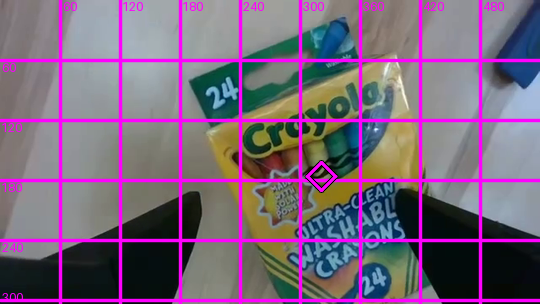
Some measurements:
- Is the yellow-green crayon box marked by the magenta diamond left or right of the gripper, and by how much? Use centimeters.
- right 0.6 cm
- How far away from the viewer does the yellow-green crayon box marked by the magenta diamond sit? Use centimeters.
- approximately 9.3 cm
